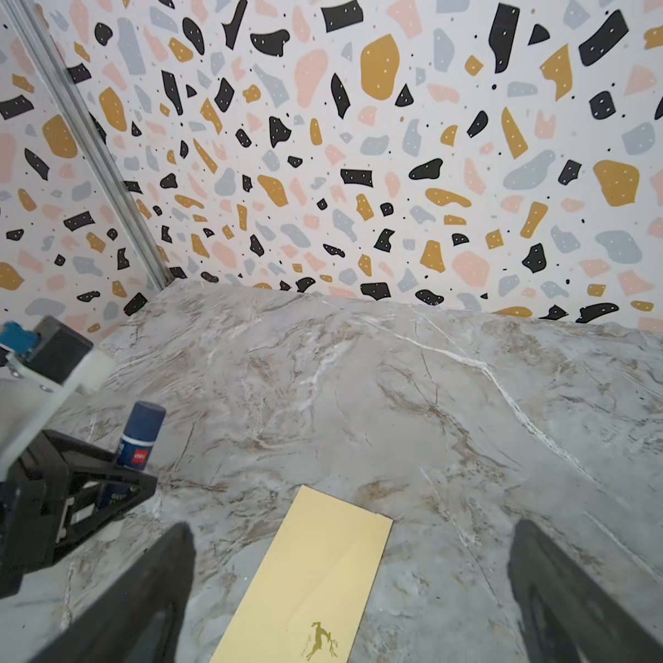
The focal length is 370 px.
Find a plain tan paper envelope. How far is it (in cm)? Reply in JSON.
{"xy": [296, 617], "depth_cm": 32.7}
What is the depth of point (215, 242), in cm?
77.6
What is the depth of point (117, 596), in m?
0.069
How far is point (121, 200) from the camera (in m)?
0.776
